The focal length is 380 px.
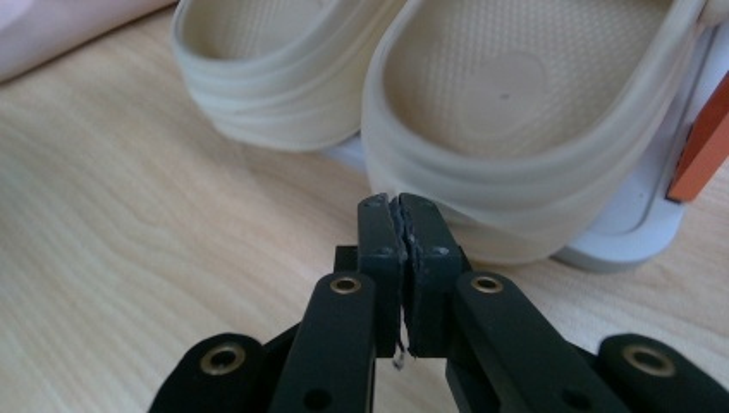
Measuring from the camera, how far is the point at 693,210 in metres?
0.136

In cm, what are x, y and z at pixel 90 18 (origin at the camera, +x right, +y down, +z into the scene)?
(-18.5, -12.7, 25.1)

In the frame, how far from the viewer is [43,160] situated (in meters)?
0.220

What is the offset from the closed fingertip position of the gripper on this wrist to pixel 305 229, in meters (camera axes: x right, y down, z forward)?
(-0.035, 0.004, 0.053)

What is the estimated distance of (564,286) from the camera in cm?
13.4

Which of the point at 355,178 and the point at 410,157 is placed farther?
the point at 355,178

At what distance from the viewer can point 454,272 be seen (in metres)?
0.074

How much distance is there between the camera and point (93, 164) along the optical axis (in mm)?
211

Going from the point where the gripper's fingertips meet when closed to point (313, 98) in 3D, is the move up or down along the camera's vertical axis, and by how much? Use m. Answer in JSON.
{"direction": "up", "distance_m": 0.045}

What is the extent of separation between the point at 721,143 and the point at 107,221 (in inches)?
10.00

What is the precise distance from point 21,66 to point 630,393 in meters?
0.364

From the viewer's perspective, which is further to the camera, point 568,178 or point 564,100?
point 564,100

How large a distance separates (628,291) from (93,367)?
212 millimetres

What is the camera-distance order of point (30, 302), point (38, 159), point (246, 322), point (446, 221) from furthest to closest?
1. point (38, 159)
2. point (30, 302)
3. point (246, 322)
4. point (446, 221)

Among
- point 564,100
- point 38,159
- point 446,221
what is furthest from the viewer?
point 38,159

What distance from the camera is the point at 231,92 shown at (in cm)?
13.1

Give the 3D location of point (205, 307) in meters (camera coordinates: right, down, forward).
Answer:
(-0.067, 0.043, 0.159)

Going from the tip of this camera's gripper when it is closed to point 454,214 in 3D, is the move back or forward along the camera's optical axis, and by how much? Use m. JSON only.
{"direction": "back", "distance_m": 0.027}

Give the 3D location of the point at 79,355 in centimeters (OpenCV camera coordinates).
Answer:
(-12.3, 6.5, 16.1)

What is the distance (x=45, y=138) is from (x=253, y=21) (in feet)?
0.564

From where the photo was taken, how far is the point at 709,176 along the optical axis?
11.9 cm

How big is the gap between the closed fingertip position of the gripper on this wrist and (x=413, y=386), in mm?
59

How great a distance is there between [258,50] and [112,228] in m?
0.118

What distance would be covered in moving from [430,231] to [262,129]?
9.0 centimetres

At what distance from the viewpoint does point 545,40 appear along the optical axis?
0.415ft

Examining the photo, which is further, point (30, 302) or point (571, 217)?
point (30, 302)

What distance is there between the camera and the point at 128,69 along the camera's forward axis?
0.798 ft
